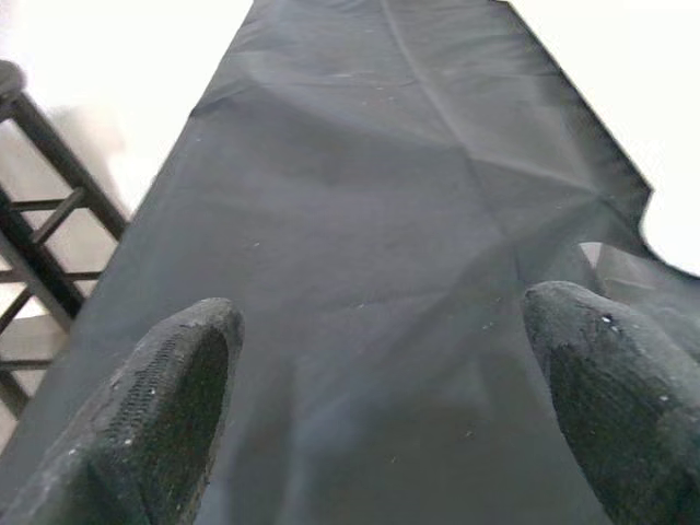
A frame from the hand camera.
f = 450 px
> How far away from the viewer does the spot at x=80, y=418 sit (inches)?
I'd say 2.5 in.
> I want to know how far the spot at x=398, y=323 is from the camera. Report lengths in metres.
That's 0.194 m.
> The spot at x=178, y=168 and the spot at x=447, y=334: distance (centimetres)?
I'd say 18.8 cm.
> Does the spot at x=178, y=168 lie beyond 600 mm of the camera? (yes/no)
No
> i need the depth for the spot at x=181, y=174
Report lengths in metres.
About 0.266 m.
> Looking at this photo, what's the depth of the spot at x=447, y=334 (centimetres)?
19.0 cm, roughly.
